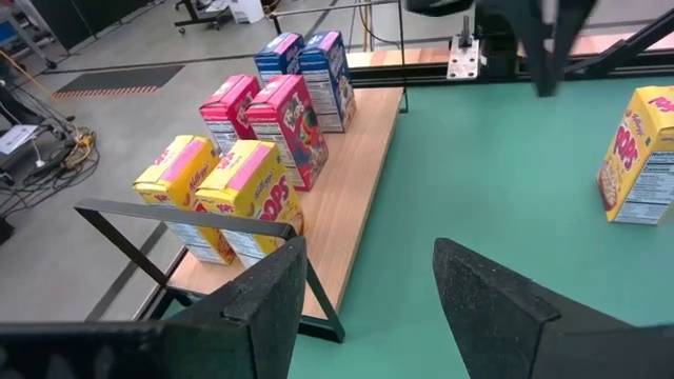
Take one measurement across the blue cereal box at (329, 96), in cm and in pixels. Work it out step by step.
Real size ≈ 13.4 cm
Edges: (317, 33), (337, 131)
Apparent size = √((337 - 317)² + (131 - 33)²) = 100 px
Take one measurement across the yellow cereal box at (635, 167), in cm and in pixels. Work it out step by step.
Real size ≈ 13.5 cm
Edges: (635, 91), (635, 222)
Apparent size = 222 - 91 = 131 px
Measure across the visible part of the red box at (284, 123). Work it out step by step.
Real size ≈ 13.4 cm
Edges: (269, 81), (309, 189)
Apparent size = √((309 - 269)² + (189 - 81)²) = 115 px
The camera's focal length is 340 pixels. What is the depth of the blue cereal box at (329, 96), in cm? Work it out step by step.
Distance from the camera = focal length × real size / apparent size = 340 × 13.4 / 100 = 45.6 cm
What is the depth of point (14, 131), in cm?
263.0
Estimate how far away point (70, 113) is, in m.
3.051
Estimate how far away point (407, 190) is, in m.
0.456
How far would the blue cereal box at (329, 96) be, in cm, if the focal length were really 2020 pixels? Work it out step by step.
Distance from the camera = focal length × real size / apparent size = 2020 × 13.4 / 100 = 270.7 cm
